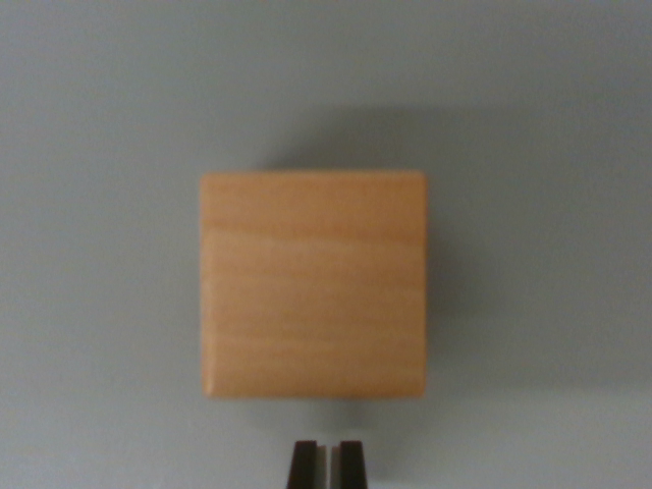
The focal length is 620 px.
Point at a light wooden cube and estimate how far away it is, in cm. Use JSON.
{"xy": [313, 255], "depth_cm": 12.0}
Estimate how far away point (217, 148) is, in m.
0.162
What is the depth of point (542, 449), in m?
0.165
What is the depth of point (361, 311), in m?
0.120
